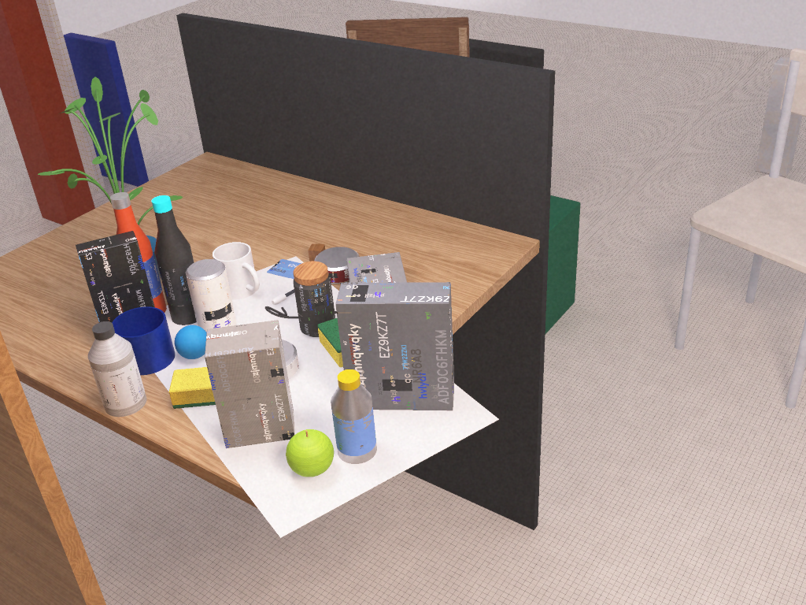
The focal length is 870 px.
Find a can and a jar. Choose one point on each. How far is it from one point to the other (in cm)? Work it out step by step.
Can: at (210, 294), depth ≈ 143.7 cm
Jar: at (312, 296), depth ≈ 141.8 cm
Offset in the image plane ≈ 17.2 cm
Depth offset = 143.7 - 141.8 = 1.9 cm
Distance = sqrt(offset in the image plane^2 + depth offset^2) = sqrt(17.2^2 + 1.9^2) = 17.3 cm
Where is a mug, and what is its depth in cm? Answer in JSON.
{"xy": [149, 345], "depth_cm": 138.6}
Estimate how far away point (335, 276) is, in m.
1.596
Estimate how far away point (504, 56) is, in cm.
338.1
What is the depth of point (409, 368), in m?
1.255
